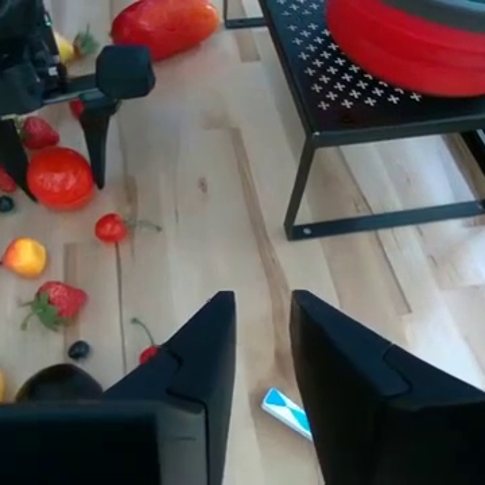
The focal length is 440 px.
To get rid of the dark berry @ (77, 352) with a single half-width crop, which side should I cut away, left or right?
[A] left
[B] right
[A] left
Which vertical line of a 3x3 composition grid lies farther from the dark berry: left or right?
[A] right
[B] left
[A] right
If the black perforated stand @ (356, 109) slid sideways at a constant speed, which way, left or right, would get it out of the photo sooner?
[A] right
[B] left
[A] right
